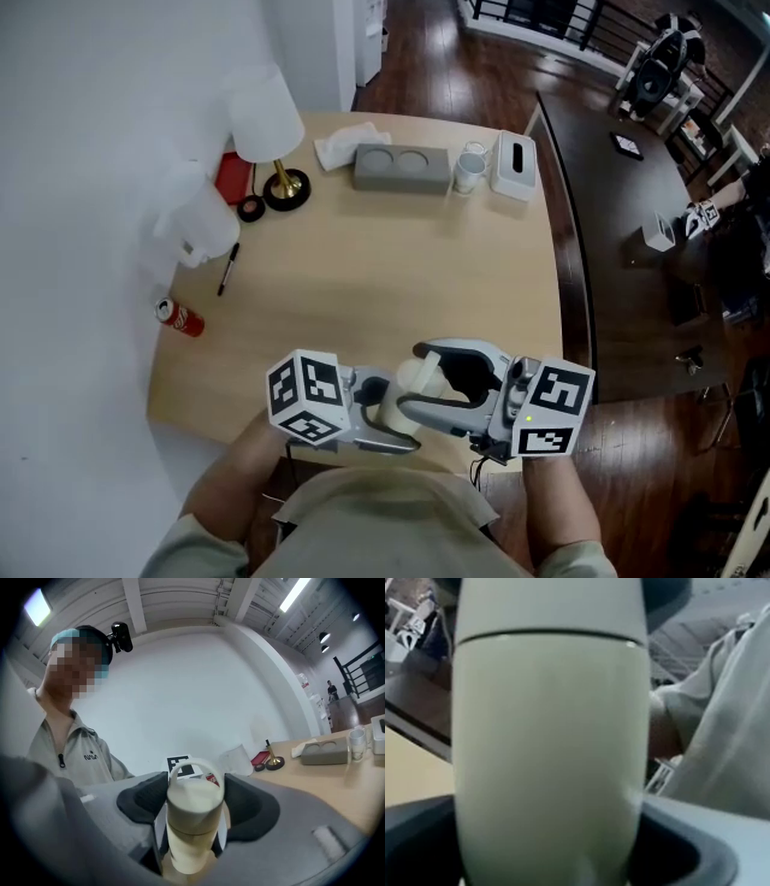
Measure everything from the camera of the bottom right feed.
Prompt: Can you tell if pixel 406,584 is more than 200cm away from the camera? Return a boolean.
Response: True

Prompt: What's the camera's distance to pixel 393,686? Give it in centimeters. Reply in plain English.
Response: Pixel 393,686 lies at roughly 53.1cm from the camera.

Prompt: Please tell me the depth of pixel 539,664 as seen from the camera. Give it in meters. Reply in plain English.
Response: Seen from the camera, pixel 539,664 lies at a depth of 0.062m.

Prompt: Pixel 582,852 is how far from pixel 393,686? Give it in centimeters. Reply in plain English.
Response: The distance from pixel 393,686 to pixel 582,852 is 74.2cm.

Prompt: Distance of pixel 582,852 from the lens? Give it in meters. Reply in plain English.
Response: Pixel 582,852 is at a depth of 0.079m.

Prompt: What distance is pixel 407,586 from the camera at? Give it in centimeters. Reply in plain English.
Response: The camera sees pixel 407,586 at a depth of 279.4cm.

